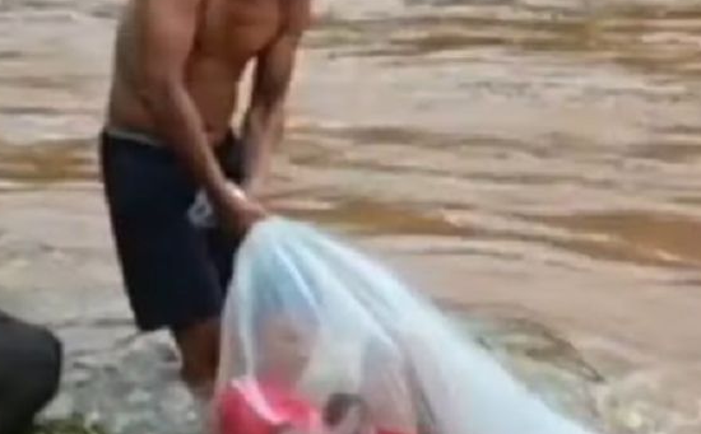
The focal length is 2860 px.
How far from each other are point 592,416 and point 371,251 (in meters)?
2.20

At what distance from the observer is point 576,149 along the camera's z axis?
10.8 m

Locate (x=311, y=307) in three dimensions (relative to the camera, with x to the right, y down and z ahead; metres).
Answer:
(-0.07, 0.17, 5.53)

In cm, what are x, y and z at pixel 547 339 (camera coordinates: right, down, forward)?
(50, 31, 733)

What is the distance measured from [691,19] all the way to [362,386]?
1004 centimetres

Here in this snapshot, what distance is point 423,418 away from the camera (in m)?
5.53

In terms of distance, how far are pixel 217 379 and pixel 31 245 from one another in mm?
2793

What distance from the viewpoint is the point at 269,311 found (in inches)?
221

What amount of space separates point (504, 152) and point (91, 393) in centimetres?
434

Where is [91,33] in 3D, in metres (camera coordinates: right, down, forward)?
(-1.33, -0.94, 14.68)

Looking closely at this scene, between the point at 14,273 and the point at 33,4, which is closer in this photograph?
the point at 14,273

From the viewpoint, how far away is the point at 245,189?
6.18 meters

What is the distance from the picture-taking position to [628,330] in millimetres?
7471

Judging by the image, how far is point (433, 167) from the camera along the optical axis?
10.3 metres

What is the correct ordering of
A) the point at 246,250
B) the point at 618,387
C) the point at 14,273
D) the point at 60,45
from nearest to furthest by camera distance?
the point at 246,250
the point at 618,387
the point at 14,273
the point at 60,45

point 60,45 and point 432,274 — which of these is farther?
point 60,45

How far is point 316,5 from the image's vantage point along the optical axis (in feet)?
51.5

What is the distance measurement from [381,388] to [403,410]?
59mm

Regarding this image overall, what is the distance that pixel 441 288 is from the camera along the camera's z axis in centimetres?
804

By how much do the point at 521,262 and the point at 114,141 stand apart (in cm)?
254

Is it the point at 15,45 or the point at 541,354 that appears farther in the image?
the point at 15,45

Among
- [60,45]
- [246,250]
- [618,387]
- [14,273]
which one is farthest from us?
[60,45]

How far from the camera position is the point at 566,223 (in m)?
9.15
